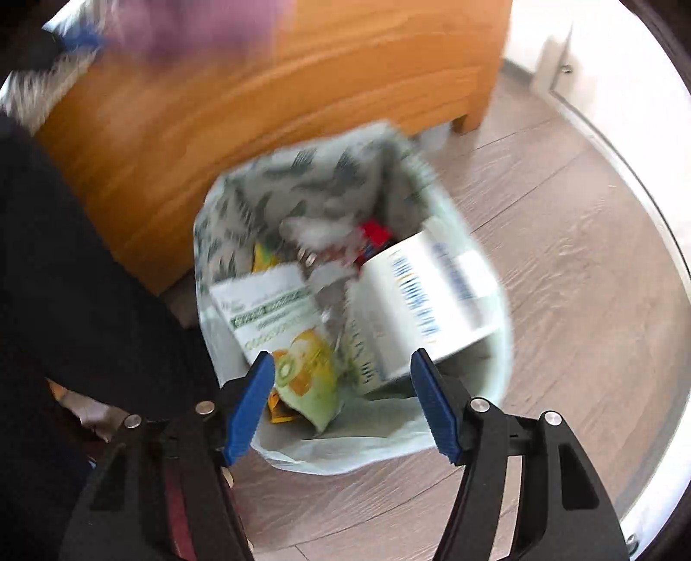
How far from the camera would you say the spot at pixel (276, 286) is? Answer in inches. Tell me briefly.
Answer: The spot at pixel (276, 286) has a depth from the camera of 10.4 in.
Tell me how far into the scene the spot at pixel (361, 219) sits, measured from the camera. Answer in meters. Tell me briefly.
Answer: The spot at pixel (361, 219) appears at a camera distance of 0.337 m.
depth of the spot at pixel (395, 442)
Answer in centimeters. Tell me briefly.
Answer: Relative to the camera, the spot at pixel (395, 442) sits at a depth of 14.6 cm.
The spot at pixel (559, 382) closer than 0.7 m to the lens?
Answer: Yes
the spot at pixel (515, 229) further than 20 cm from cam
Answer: Yes
